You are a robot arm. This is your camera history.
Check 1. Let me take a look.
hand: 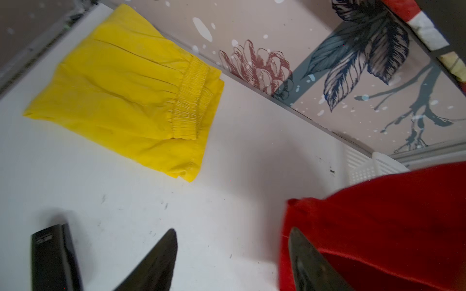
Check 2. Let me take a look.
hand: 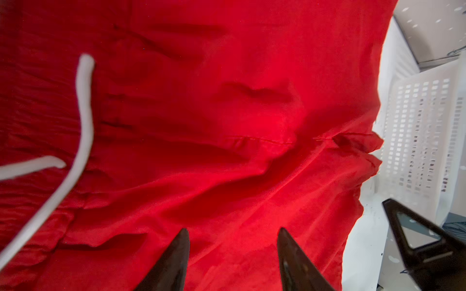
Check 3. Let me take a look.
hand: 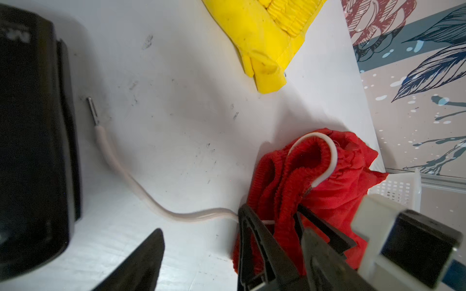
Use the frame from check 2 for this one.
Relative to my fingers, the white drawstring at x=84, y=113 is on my left.
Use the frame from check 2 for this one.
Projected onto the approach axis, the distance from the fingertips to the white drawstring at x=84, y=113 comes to 4.7 cm.
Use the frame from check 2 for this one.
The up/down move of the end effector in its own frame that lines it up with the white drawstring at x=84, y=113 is 5.4 cm up.
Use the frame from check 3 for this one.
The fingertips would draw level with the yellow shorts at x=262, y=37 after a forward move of 13.3 cm.
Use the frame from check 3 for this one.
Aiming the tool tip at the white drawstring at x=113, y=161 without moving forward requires 8.2 cm left and 2.5 cm up.
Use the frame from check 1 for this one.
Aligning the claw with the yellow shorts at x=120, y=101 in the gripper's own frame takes 19.1 cm left and 1.9 cm up.
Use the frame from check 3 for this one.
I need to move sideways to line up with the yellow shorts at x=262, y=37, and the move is 3.4 cm right.
